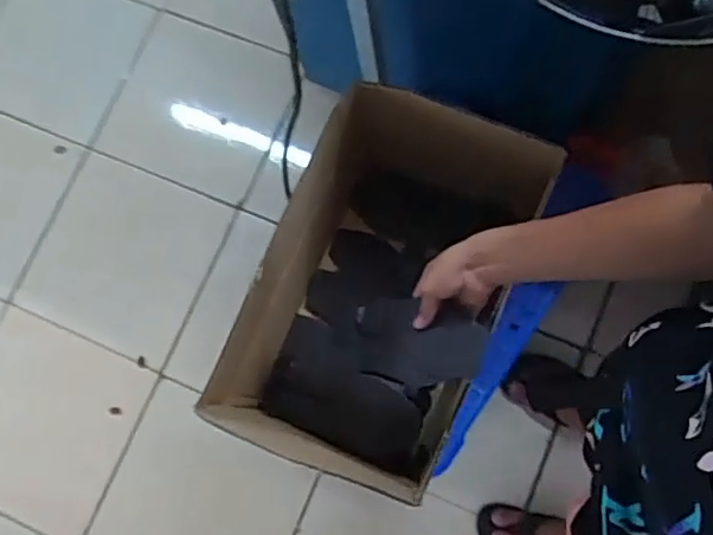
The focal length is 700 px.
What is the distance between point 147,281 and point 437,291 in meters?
0.920

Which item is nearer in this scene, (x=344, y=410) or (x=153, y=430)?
(x=344, y=410)

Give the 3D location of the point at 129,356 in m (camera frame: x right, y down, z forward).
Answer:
(-0.485, 0.191, 1.500)

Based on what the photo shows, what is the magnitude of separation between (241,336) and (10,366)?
0.872m

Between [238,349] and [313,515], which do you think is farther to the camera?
[313,515]

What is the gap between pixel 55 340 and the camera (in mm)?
1509

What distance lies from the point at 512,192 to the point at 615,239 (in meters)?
0.482

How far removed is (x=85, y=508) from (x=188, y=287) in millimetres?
501

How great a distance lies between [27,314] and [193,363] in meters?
0.381

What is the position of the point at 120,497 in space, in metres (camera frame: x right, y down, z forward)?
(-0.487, 0.475, 1.447)

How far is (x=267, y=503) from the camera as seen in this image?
1409mm

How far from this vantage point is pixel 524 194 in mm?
1095

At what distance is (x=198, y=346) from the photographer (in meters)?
1.478

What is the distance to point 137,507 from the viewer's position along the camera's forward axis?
1.434 m

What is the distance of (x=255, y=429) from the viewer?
33.92 inches

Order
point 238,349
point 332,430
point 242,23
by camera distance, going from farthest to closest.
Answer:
point 242,23 > point 332,430 > point 238,349

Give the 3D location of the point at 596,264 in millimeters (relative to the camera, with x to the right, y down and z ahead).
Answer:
(221, -3, 646)

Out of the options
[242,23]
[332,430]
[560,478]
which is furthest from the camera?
[242,23]

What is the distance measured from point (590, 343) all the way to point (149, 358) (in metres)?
0.918

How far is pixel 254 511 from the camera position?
55.65 inches

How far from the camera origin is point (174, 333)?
1.491 m

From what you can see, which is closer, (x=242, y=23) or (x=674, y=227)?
(x=674, y=227)

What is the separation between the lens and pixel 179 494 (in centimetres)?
143.8
